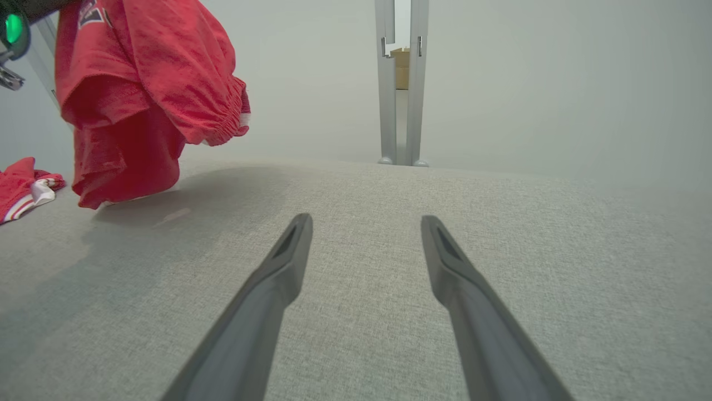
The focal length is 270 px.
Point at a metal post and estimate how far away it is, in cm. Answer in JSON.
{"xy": [387, 97], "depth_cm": 60.6}
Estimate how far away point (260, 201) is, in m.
0.30
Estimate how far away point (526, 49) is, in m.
0.48
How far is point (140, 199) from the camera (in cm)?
33.4
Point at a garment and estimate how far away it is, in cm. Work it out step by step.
Pixel: (145, 83)
Edge pixels: (59, 105), (234, 53)
Size in the image = √((234 - 59)² + (105 - 53)²) = 183 px
Real size ≈ 13.1 cm
Distance = focal length × real size / size in the image = 270 × 13.1 / 183 = 19.3 cm
